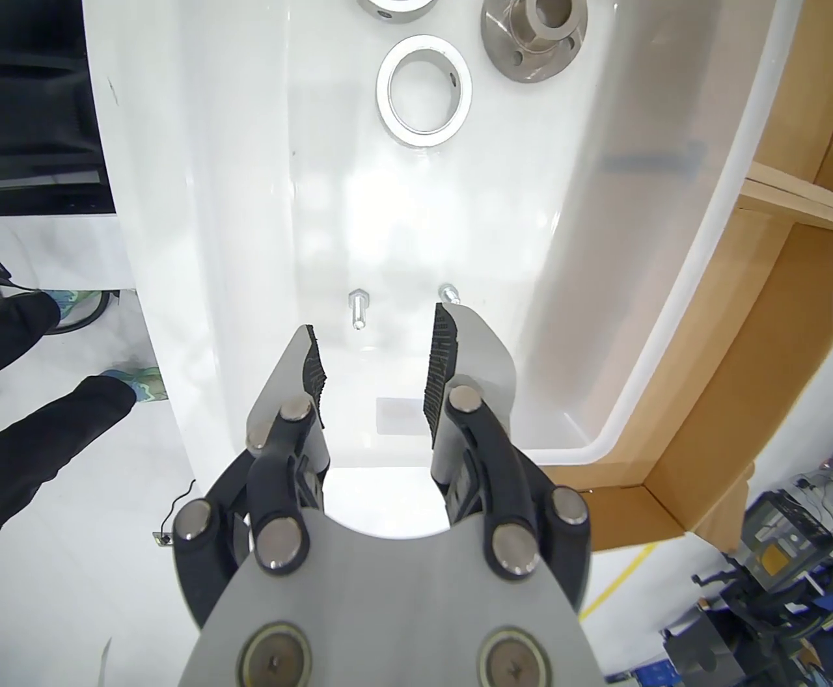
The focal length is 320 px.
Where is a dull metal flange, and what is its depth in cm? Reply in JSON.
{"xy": [535, 40], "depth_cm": 14.2}
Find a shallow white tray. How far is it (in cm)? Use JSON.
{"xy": [656, 312], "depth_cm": 13.5}
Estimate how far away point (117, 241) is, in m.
0.488
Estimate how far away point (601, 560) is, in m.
1.948
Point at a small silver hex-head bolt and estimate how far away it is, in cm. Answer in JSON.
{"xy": [356, 306], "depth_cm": 21.3}
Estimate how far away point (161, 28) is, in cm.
14.1
